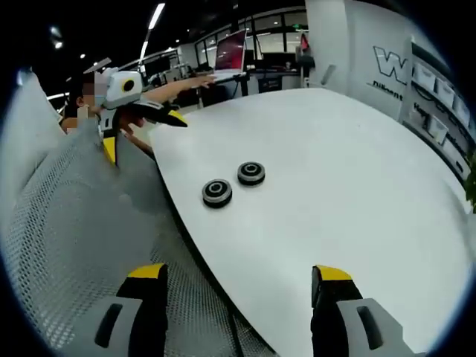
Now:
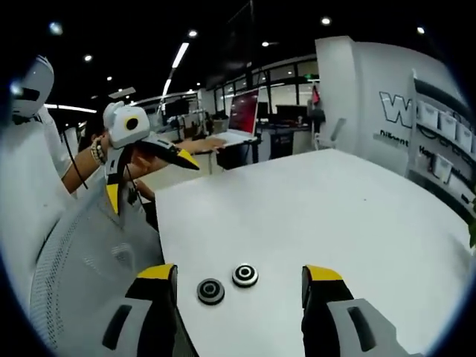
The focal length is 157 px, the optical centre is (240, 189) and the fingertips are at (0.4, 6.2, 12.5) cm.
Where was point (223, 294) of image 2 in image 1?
[230, 193]
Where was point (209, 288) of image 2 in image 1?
[215, 187]
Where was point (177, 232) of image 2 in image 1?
[175, 154]
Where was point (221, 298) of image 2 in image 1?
[228, 197]
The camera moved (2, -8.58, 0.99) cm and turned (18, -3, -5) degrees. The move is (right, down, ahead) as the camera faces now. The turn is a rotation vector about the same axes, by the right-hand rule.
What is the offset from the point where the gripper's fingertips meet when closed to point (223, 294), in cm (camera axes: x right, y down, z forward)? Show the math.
In image 1: (230, 193)
Lens distortion: too large to triangulate
Depth by eye ≈ 19.9 cm
Right of the camera ≈ -2.5 cm
Down from the camera ≈ 16.0 cm
Offset = (right, down, depth) − fingertips = (-2.5, 16.0, 19.9) − (0.4, 6.2, 12.5) = (-2.9, 9.8, 7.4) cm
If I closed now, would that point be between the fingertips? no
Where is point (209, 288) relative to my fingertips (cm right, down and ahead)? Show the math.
In image 1: (215, 187)
Lens distortion: too large to triangulate
Depth by eye ≈ 20.1 cm
Right of the camera ≈ -4.6 cm
Down from the camera ≈ 15.1 cm
Offset = (right, down, depth) − fingertips = (-4.6, 15.1, 20.1) − (0.4, 6.2, 12.5) = (-5.0, 8.9, 7.6) cm
If I closed now, would that point be between the fingertips? no
